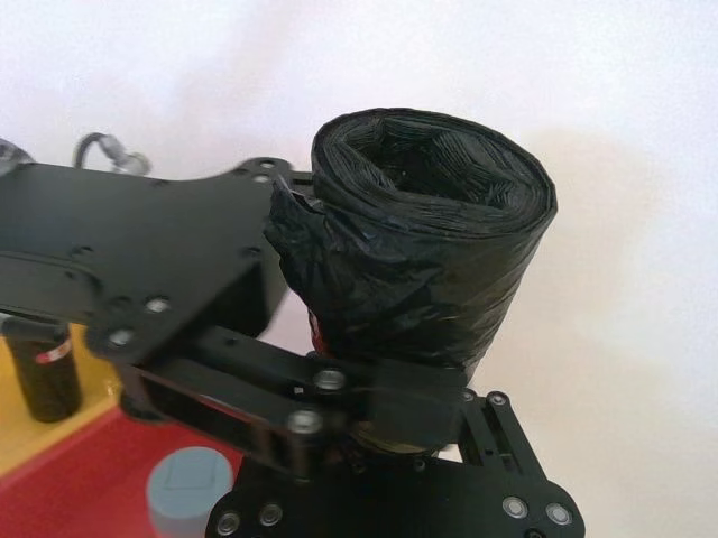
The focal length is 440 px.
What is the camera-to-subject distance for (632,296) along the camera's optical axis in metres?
0.201

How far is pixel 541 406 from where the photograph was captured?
24.0 centimetres

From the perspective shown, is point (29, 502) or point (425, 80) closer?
point (425, 80)

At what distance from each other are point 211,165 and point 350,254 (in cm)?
24.9

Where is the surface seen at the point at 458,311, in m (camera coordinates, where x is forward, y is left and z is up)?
(0.097, -0.021, -0.009)

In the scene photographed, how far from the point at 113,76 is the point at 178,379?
318 mm

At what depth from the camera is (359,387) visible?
9.6 cm

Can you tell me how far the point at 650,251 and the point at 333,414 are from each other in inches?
6.57

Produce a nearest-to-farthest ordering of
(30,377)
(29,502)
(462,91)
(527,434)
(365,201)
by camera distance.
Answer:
1. (365,201)
2. (462,91)
3. (527,434)
4. (29,502)
5. (30,377)

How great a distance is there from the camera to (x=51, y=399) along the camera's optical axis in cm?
36.5

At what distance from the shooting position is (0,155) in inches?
5.53

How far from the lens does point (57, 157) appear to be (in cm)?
39.7

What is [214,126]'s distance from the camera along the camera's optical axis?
0.972 feet

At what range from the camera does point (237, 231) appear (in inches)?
5.09

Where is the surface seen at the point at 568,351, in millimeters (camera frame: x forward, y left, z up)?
(224, -106, -42)

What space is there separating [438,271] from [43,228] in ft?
0.346

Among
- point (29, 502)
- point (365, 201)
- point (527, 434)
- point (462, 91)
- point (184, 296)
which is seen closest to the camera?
point (365, 201)

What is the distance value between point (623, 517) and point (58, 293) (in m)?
0.280

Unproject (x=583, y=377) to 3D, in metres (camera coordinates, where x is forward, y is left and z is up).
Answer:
(0.223, -0.114, -0.055)

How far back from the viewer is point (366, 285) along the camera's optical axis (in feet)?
0.317

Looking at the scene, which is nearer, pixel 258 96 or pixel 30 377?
pixel 258 96

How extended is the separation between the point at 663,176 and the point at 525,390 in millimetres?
127

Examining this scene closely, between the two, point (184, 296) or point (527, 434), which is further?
point (527, 434)
